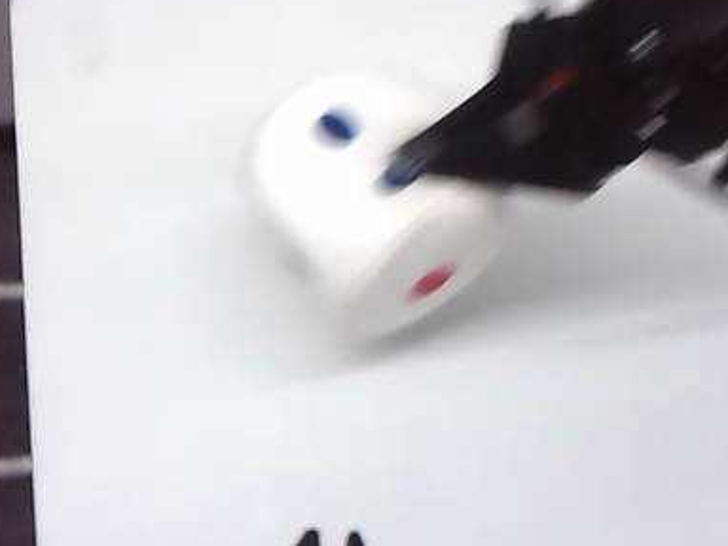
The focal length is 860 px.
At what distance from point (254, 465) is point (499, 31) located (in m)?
0.265

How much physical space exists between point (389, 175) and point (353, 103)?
39 millimetres

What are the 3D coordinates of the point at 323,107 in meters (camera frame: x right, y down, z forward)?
(-0.016, -0.063, 0.325)

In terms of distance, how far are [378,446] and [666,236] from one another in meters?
0.178

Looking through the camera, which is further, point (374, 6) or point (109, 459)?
point (374, 6)

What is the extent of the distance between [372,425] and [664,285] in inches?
6.17

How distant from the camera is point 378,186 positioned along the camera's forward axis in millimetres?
305

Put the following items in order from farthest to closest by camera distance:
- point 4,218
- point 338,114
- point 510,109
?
point 4,218
point 338,114
point 510,109

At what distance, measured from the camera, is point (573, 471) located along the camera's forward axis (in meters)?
0.370

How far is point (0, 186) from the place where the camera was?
1.153 meters

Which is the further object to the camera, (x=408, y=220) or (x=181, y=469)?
(x=181, y=469)

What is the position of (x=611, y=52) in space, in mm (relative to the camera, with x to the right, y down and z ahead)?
(74, -66, 249)

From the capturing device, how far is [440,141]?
299 millimetres

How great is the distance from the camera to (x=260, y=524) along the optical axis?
35.5 centimetres

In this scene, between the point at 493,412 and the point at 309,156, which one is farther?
the point at 493,412

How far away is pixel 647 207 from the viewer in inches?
16.79

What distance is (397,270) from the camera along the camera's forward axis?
1.012ft

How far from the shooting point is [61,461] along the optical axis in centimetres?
36.1

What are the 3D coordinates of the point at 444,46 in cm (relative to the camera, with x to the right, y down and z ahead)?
(4.4, -12.3, 46.0)

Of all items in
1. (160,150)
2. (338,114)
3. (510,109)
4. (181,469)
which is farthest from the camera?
(160,150)

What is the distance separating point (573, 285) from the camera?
1.334ft

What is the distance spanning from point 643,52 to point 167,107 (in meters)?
0.263

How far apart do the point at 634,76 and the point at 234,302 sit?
213 millimetres
